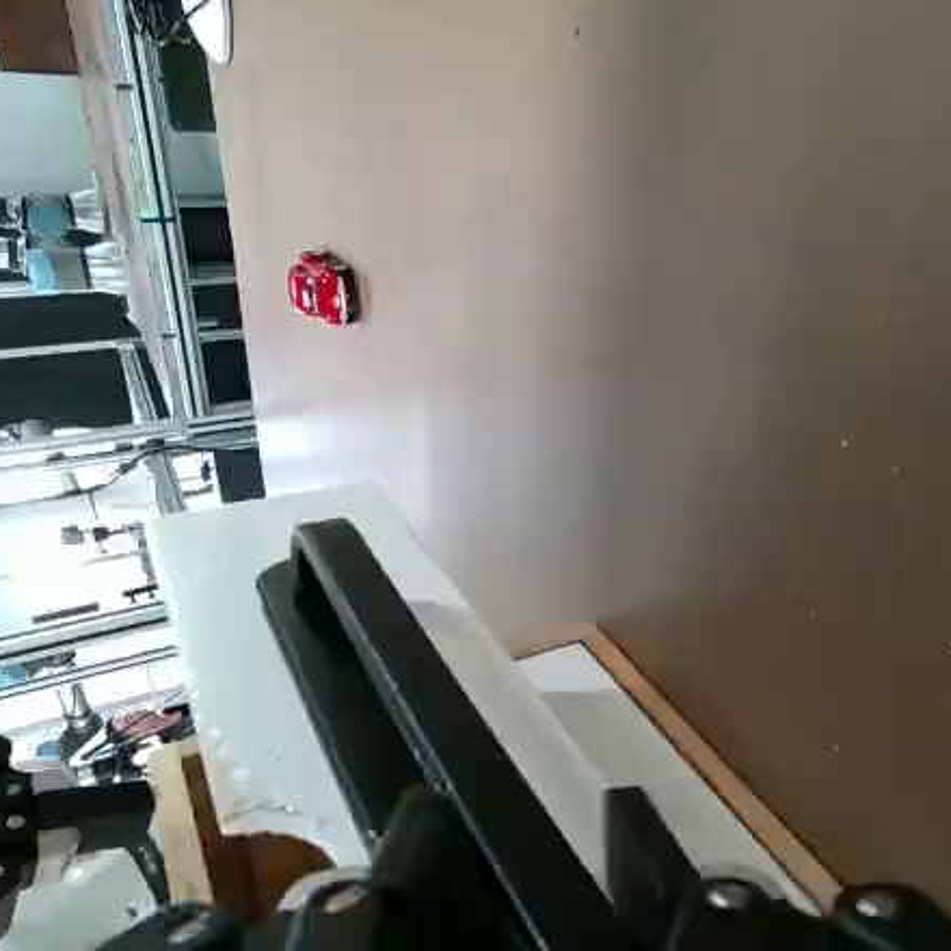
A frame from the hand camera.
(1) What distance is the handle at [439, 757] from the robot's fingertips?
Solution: 21 mm.
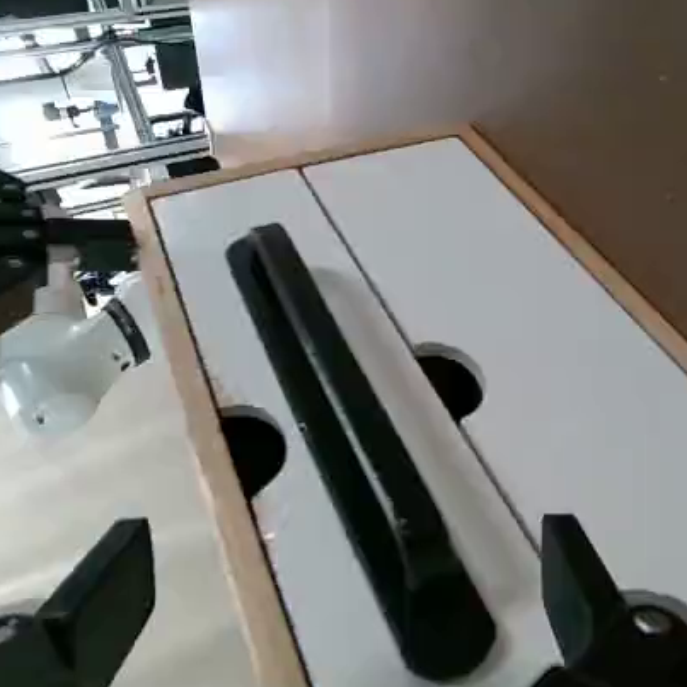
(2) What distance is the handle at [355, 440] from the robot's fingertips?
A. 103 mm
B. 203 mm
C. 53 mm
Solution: C. 53 mm
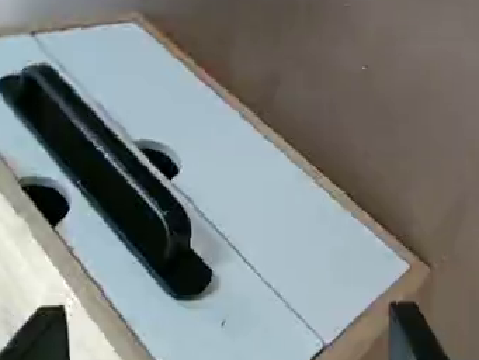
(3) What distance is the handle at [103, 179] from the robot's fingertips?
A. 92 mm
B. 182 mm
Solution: B. 182 mm
